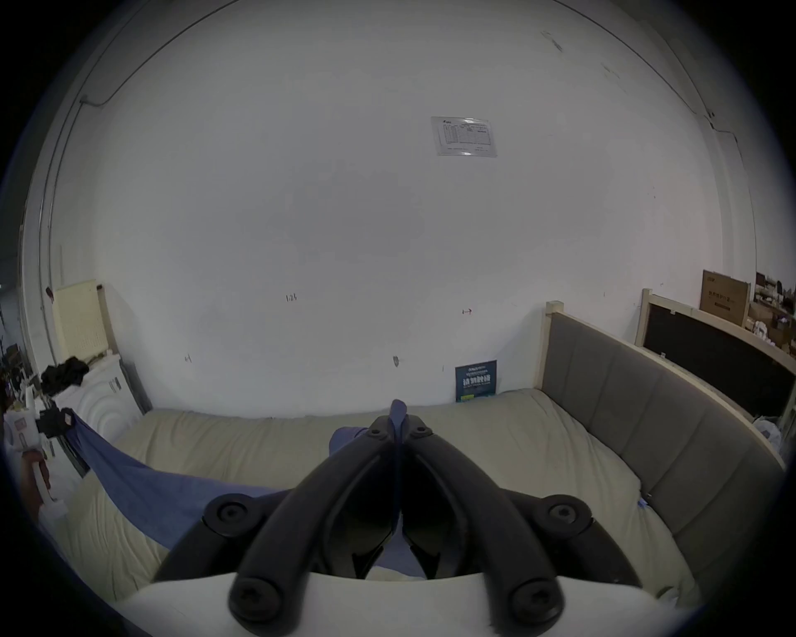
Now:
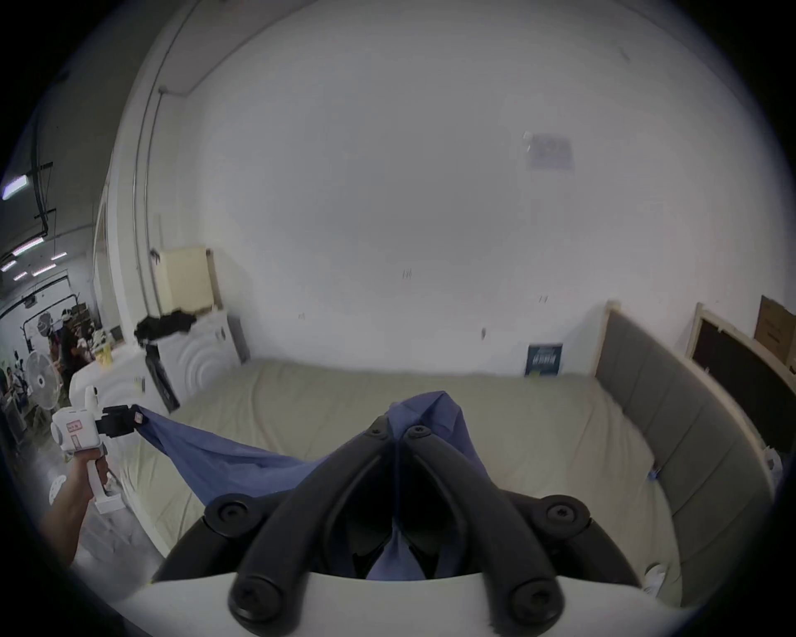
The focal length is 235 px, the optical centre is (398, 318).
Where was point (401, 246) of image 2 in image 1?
[282, 262]
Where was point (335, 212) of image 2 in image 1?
[209, 226]
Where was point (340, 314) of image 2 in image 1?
[224, 354]
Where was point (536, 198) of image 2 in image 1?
[450, 187]
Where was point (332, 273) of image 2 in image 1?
[209, 303]
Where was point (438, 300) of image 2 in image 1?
[334, 327]
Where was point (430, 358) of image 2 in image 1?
[336, 398]
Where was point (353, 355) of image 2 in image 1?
[248, 402]
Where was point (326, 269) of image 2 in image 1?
[202, 299]
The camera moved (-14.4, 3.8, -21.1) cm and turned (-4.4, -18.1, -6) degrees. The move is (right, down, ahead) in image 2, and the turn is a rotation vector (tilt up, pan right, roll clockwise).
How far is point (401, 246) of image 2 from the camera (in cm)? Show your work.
Match in image 1: (282, 262)
Lens distortion: too large to triangulate
Depth ~ 101.3 cm
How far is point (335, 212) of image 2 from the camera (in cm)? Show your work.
Match in image 1: (209, 226)
Lens distortion: too large to triangulate
Depth ~ 103.0 cm
